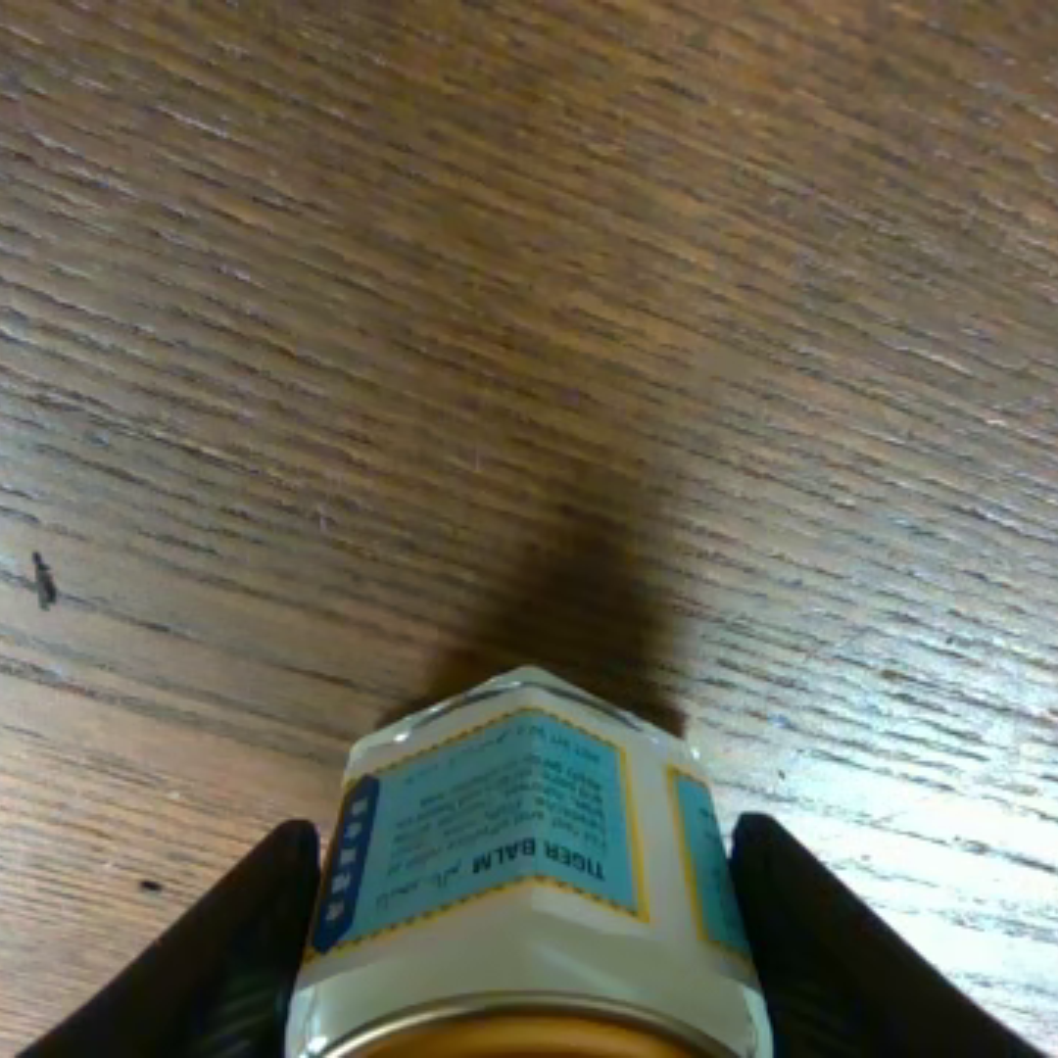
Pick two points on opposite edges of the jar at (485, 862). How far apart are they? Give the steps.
Physical span ≈ 3.8 cm
Opposite edges: (324, 862), (727, 862)
Span in pixels = 727 - 324 = 403 px
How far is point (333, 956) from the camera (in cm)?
7.8
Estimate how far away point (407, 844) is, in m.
0.086
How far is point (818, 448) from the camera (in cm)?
9.4
